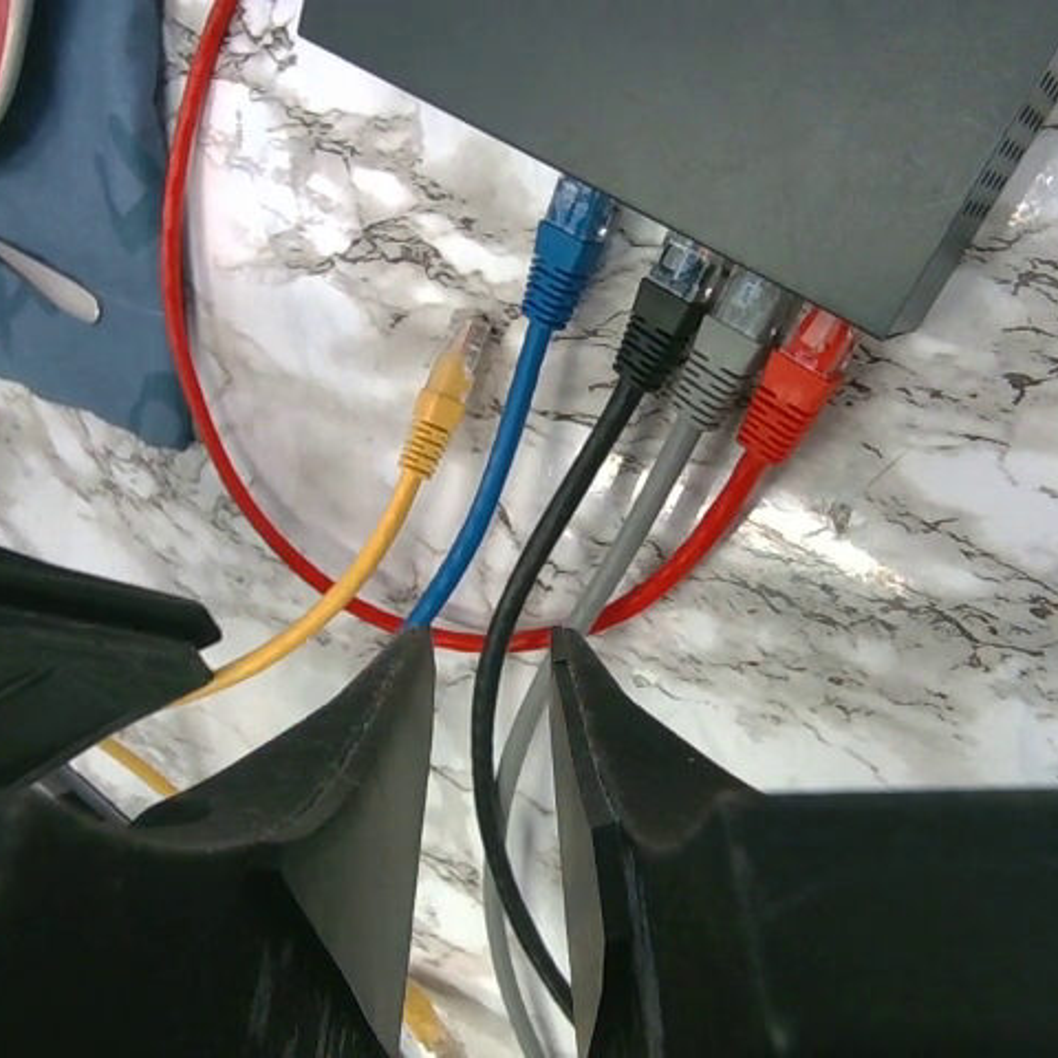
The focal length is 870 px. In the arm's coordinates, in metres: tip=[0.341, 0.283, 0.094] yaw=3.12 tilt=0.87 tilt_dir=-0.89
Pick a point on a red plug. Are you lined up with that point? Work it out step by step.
Red plug: pixel (799, 384)
Spot straight below the gripper: (674, 558)
Offset right in the picture ≈ 0.030 m
Offset up in the picture ≈ 0.042 m
Picture right, in the arm's axes = (cos(yaw), sin(yaw)) = (cos(3.12), sin(3.12)) = (-1.000, 0.022)
Picture up, in the arm's axes = (-sin(yaw), cos(yaw)) = (-0.022, -1.000)
Move = offset right × picture right + offset up × picture up = 0.030 × (-1.000, 0.022) + 0.042 × (-0.022, -1.000) = (-0.031, -0.041) m
Target = tip + move = (0.341, 0.283) + (-0.031, -0.041) = (0.310, 0.242) m
Distance to move = √((-0.031)² + (-0.041)²) = 0.051 m
Lined up (within 0.02 m)? 0.051 ≥ 0.02, so no
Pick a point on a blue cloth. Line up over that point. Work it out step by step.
Blue cloth: pixel (65, 181)
Spot straight below the gripper: (674, 558)
Offset right in the picture ≈ -0.236 m
Offset up in the picture ≈ 0.103 m
Picture right, in the arm's axes = (cos(yaw), sin(yaw)) = (cos(3.12), sin(3.12)) = (-1.000, 0.022)
Picture up, in the arm's axes = (-sin(yaw), cos(yaw)) = (-0.022, -1.000)
Move = offset right × picture right + offset up × picture up = -0.236 × (-1.000, 0.022) + 0.103 × (-0.022, -1.000) = (0.234, -0.108) m
Target = tip + move = (0.341, 0.283) + (0.234, -0.108) = (0.575, 0.175) m
Distance to move = √(0.234² + (-0.108)²) = 0.258 m
Already lined up (within 0.02 m)? 0.258 ≥ 0.02, so no
